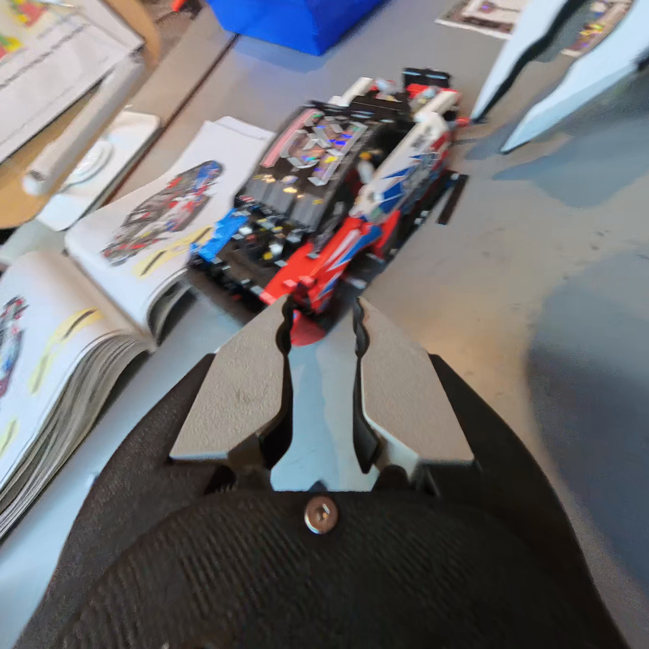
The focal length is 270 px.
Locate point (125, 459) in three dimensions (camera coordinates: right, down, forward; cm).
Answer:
(-4.5, 3.1, 6.2)

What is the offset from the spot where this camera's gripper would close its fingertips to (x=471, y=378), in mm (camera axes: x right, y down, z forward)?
(91, 48, 16)

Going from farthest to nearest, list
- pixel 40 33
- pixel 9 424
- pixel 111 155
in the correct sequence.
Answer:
pixel 111 155
pixel 40 33
pixel 9 424

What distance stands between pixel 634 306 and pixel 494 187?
119 millimetres

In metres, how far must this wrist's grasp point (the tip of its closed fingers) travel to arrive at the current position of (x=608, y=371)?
0.161

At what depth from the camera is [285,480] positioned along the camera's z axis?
179 millimetres

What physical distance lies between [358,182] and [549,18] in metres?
0.139

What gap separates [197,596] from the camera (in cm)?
4.1

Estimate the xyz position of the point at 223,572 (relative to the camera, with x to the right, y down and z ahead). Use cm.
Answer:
(-1.6, 3.9, 4.3)

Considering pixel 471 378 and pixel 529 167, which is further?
pixel 529 167

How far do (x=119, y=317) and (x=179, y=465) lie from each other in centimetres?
23.5

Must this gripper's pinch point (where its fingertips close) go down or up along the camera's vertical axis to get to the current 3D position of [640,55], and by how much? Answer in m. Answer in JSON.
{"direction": "up", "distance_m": 0.123}

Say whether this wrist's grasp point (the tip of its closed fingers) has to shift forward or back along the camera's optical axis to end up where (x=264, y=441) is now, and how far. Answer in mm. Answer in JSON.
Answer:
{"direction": "back", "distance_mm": 85}

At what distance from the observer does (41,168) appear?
0.944 feet

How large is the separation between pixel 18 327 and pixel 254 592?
352mm

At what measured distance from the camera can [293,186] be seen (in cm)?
18.0

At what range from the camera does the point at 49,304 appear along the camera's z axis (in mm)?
243

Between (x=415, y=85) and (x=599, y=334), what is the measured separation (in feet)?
0.792

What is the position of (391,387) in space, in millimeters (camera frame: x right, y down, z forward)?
(20, 19, 81)

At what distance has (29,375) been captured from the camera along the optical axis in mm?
230

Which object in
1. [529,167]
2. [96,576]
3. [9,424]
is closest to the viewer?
[96,576]

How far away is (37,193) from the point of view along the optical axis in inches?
11.72

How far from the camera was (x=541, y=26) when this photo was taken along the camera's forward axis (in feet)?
0.528

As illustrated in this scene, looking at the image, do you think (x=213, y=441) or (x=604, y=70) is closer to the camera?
(x=213, y=441)

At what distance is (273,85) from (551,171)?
348 millimetres

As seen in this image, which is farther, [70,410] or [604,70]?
[70,410]

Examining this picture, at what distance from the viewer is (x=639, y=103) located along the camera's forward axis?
19.9 cm
